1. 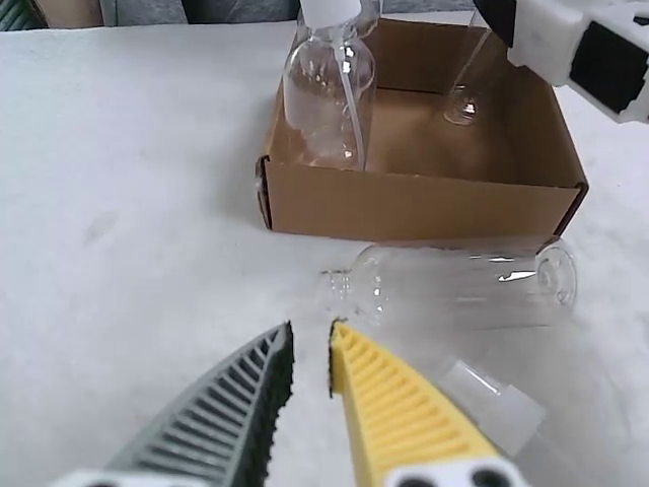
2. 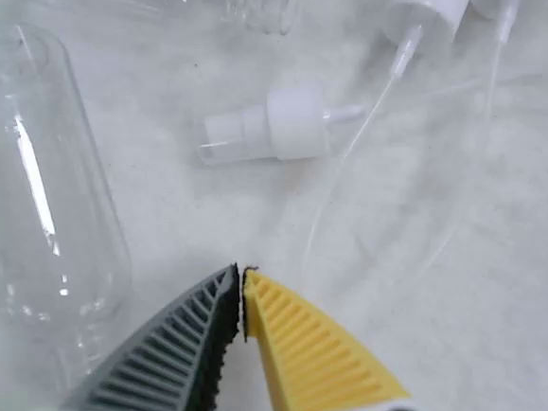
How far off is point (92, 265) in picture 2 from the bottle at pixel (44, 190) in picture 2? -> 1.4in
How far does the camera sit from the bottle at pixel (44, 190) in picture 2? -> 6.2in
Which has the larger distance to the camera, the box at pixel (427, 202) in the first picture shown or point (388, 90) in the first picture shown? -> point (388, 90) in the first picture shown
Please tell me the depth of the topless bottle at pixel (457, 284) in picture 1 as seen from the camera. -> 8.8in
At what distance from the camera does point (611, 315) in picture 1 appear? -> 8.4in
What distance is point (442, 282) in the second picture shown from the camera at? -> 5.1in
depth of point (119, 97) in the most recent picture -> 6.3in
